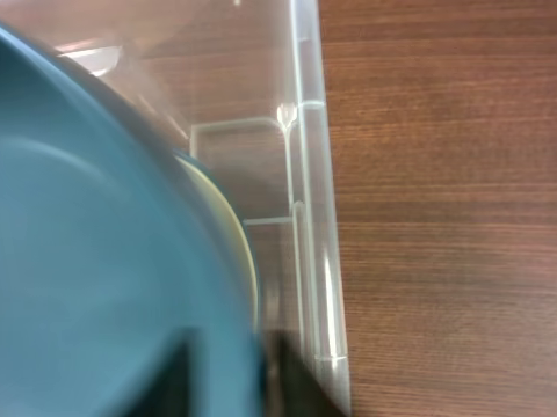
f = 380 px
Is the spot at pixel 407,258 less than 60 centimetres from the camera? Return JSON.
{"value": true}
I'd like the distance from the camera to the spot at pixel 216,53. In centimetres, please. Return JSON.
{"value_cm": 28.8}
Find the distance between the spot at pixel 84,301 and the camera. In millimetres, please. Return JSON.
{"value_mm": 118}
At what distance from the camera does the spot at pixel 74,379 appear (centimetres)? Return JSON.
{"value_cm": 11.9}
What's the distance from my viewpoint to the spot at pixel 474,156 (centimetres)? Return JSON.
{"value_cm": 25.6}
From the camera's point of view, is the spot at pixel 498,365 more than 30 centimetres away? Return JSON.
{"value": false}
